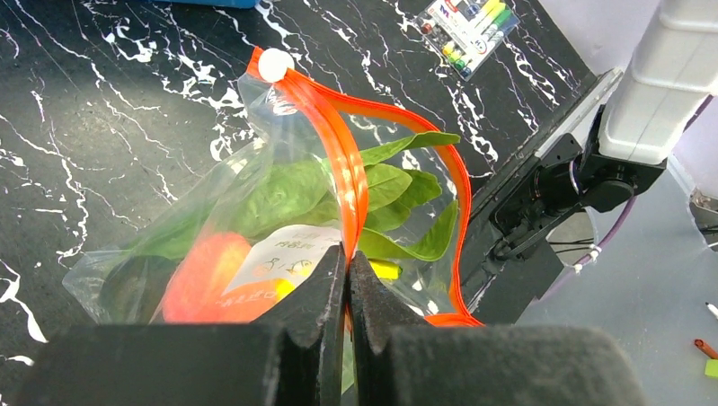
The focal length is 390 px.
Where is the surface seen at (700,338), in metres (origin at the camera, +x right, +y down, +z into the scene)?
(0.496, 0.196, 0.562)

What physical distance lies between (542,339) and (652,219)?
2.285ft

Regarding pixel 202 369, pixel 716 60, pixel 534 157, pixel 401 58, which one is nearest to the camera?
pixel 202 369

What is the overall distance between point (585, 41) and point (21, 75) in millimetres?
719

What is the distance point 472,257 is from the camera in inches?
17.27

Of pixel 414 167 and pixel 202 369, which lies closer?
pixel 202 369

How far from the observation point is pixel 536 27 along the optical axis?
1.894 feet

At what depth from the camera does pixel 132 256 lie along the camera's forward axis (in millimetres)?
306

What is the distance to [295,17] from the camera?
1.373 ft

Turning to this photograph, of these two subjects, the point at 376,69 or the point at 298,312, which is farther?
the point at 376,69

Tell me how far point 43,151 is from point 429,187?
30.0cm

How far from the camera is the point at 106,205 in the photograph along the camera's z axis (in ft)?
1.010

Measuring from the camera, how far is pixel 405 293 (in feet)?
1.285

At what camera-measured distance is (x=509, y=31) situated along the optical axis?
54.3 cm

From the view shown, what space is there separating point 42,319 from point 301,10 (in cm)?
37.1

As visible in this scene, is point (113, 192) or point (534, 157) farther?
point (534, 157)

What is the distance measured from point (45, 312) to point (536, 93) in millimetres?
595

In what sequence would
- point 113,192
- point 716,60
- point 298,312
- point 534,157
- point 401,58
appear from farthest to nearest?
point 534,157, point 401,58, point 113,192, point 716,60, point 298,312

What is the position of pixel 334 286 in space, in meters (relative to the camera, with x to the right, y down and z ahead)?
(-0.007, 0.022, 0.104)

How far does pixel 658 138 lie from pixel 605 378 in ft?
1.265

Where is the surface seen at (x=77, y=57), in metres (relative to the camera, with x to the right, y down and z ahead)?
(-0.240, -0.124, 0.325)

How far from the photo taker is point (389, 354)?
0.033 m

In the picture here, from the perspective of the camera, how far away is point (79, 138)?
0.311 metres
